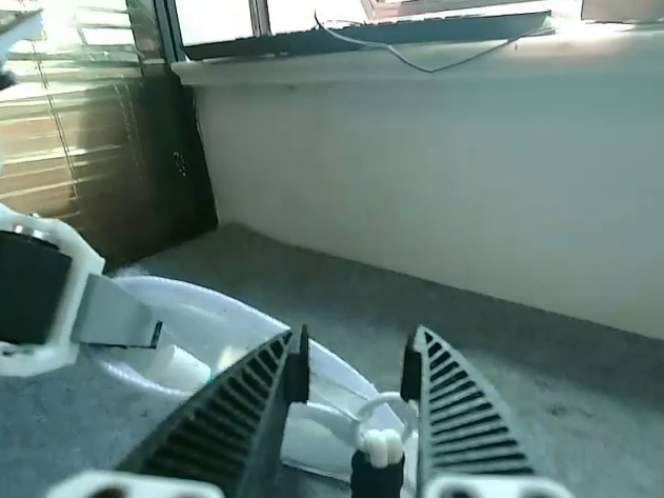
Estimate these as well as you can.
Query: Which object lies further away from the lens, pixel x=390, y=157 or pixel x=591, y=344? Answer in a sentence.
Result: I'd go with pixel x=390, y=157.
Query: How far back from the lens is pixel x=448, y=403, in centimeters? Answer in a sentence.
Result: I'd say 9.6 cm.
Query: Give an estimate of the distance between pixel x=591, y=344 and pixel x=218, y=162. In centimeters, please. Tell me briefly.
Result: Around 58.2 cm, point to point.
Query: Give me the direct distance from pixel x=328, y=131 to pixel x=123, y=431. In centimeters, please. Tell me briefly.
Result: Estimated: 39.1 cm.
